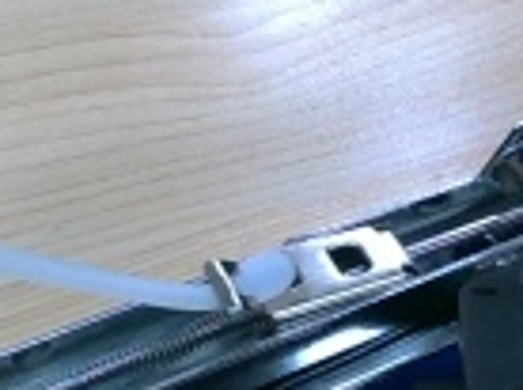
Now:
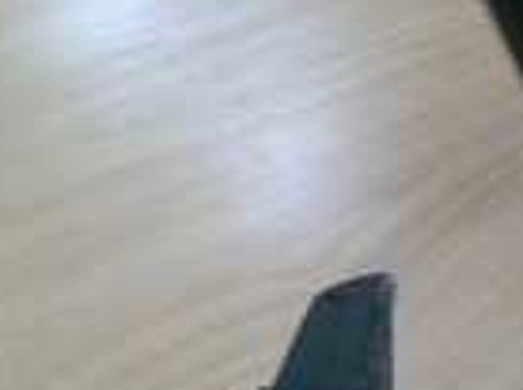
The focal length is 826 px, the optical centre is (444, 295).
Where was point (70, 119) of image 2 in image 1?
out of view
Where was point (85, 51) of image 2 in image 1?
out of view
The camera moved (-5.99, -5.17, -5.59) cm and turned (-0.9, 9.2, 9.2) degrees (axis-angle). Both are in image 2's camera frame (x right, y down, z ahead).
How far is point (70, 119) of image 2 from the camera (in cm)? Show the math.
In image 1: out of view, so can't triangulate
Depth ≈ 30.7 cm
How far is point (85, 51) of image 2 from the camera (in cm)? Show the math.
In image 1: out of view, so can't triangulate
Depth ≈ 34.3 cm
